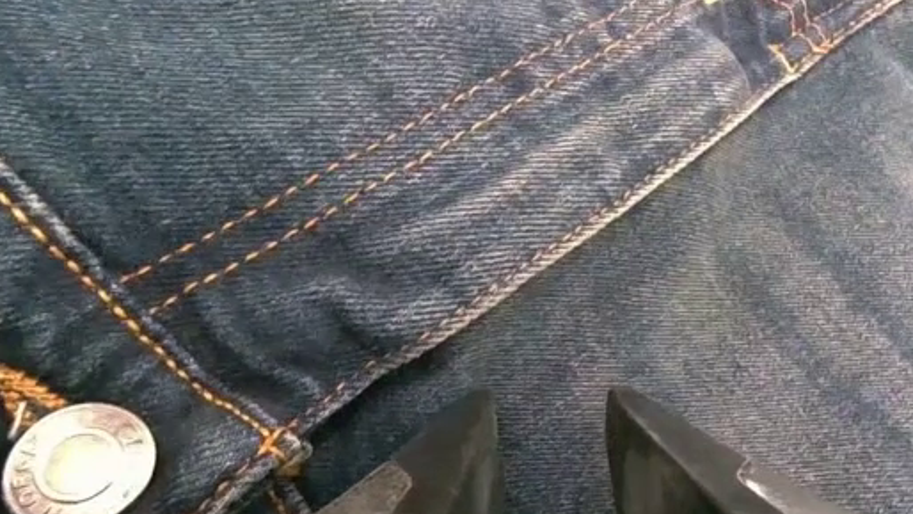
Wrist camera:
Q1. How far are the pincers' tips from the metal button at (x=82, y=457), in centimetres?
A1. 7.6 centimetres

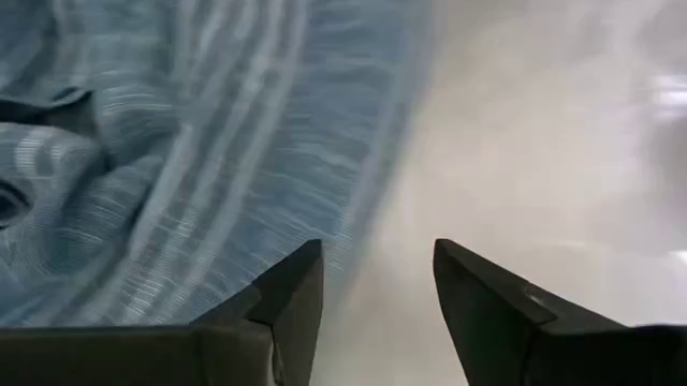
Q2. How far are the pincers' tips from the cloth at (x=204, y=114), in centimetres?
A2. 11.7 centimetres

